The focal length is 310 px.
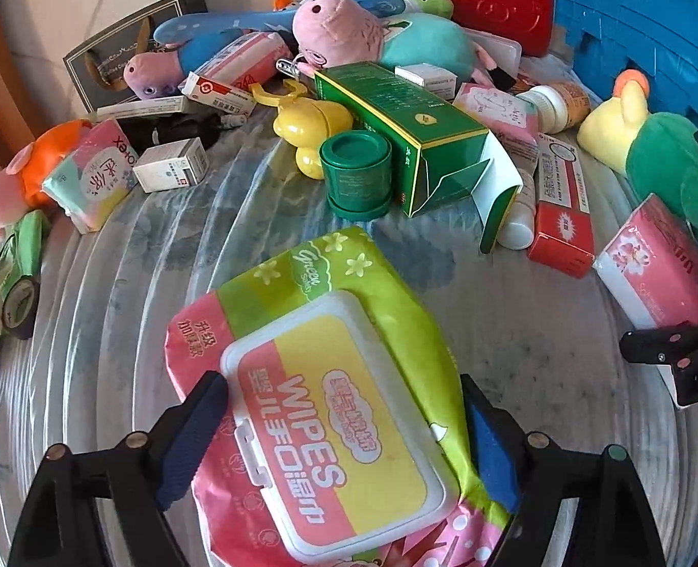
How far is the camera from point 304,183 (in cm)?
21.0

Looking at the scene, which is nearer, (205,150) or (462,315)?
(462,315)

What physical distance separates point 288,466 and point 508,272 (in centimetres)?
14.8

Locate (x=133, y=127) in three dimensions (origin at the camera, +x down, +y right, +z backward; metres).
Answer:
(-0.173, -0.232, -0.250)

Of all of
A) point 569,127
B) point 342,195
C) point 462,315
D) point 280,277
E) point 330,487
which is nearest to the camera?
point 330,487

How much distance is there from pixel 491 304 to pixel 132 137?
37.6 cm

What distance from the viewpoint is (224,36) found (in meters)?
0.286

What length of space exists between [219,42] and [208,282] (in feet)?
1.129

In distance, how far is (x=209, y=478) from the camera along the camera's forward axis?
8.6cm

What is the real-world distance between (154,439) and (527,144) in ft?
0.796

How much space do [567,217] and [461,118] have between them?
0.087 metres

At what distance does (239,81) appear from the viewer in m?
0.273

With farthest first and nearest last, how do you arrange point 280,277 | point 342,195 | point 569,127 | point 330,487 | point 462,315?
1. point 569,127
2. point 342,195
3. point 462,315
4. point 280,277
5. point 330,487

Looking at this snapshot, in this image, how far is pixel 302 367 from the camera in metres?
0.100

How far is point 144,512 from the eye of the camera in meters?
0.040

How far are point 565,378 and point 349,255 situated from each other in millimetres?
125

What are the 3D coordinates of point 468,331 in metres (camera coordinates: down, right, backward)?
(0.023, 0.059, -0.145)

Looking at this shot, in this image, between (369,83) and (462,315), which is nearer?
(462,315)

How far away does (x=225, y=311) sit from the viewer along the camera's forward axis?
0.118 metres

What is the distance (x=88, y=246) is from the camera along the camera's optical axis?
0.199 metres

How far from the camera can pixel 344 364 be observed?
0.098 metres

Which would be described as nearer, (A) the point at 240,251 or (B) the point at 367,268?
(B) the point at 367,268

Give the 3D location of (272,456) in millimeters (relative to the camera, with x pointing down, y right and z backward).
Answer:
(55, -24, -87)
